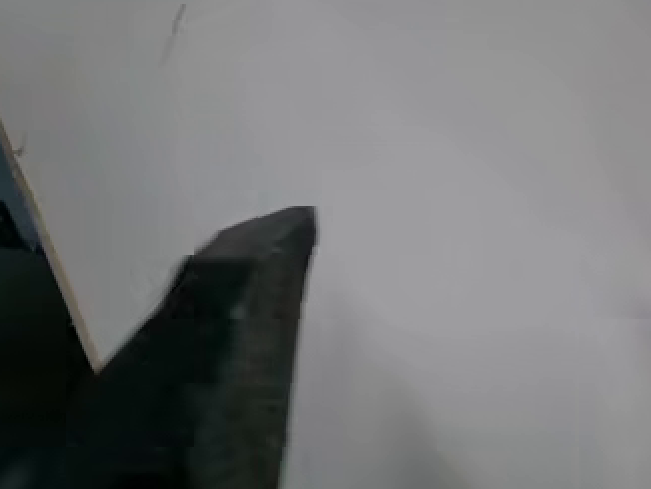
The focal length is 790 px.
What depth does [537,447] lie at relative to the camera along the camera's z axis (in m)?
0.135

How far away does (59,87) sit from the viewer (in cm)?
18.6

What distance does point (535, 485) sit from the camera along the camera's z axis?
132 millimetres

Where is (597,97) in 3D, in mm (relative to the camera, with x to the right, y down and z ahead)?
(60, -32, 167)

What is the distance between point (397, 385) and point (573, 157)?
0.060 metres

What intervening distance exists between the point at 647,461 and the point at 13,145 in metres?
0.143

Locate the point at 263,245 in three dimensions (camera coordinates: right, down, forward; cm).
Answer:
(-0.6, 0.0, 8.8)

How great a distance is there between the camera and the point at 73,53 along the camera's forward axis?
19.1 cm

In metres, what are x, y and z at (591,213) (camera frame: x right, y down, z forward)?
(0.053, -0.006, 0.154)

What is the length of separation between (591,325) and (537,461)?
0.027 metres

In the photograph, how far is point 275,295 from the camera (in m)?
0.085

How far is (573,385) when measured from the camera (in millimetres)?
139

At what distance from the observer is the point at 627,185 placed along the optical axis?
0.156m

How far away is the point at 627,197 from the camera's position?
154mm

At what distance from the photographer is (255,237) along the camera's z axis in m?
0.093
